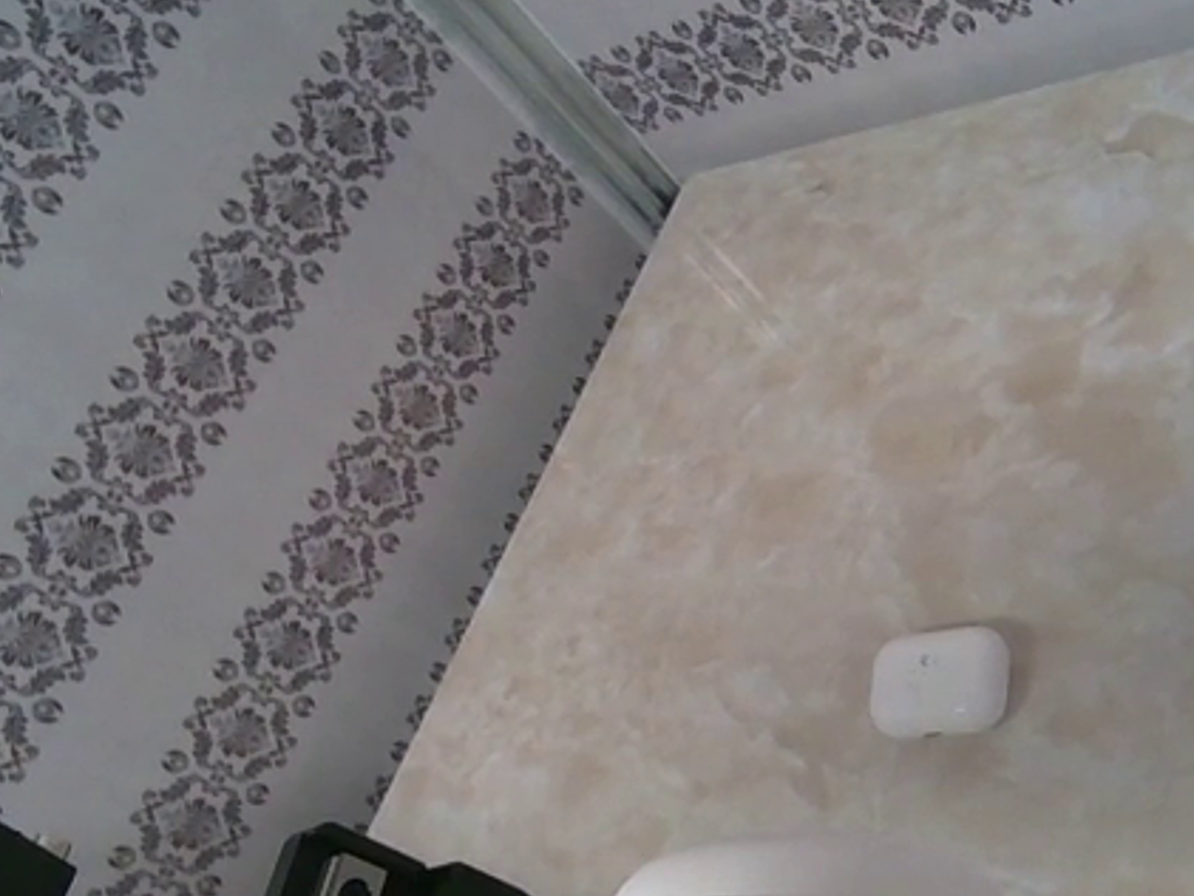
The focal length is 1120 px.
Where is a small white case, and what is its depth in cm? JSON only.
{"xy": [937, 684], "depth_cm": 45.1}
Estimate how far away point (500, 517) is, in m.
0.806
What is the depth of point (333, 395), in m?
0.711
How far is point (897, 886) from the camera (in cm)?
10.7
